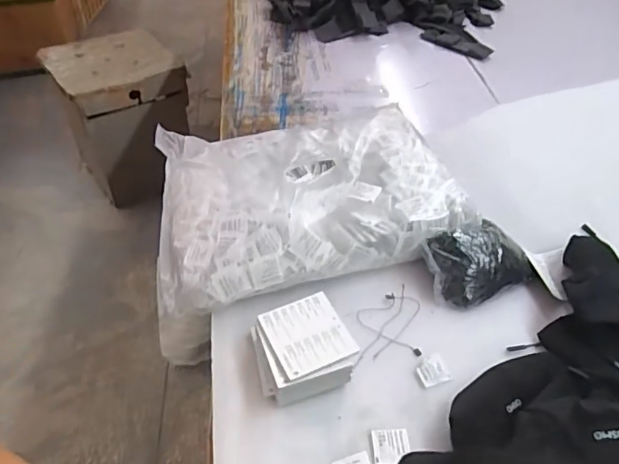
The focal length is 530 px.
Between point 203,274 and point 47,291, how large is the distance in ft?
4.525

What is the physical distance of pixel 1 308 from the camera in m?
1.755

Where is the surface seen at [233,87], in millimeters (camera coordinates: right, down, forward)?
(-175, -332, 1223)

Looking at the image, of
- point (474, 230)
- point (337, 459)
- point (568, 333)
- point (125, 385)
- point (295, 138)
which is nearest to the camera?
point (337, 459)

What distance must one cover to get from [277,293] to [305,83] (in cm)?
65.3

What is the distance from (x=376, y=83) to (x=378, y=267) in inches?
24.38

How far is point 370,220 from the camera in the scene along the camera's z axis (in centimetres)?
73.4

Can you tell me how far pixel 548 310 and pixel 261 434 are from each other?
0.421 m

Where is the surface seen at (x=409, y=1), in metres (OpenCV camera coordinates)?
(0.281, -0.649, 1.473)

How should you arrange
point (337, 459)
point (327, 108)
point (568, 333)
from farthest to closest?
point (327, 108) > point (568, 333) > point (337, 459)

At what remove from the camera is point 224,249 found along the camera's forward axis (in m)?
0.716

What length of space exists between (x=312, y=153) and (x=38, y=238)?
160.8cm

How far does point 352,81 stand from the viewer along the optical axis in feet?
4.020

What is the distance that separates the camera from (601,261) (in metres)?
0.719

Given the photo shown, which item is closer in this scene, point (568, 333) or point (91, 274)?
point (568, 333)

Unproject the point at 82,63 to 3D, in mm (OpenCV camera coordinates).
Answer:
(-838, -624, 1992)

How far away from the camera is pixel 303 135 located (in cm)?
88.5

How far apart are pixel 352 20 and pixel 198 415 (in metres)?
1.155

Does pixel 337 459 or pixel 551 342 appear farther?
pixel 551 342

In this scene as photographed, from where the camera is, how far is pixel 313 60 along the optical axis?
132.3 centimetres

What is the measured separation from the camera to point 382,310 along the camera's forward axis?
0.722m

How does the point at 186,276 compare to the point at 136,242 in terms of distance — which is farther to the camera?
the point at 136,242

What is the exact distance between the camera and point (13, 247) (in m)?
2.011
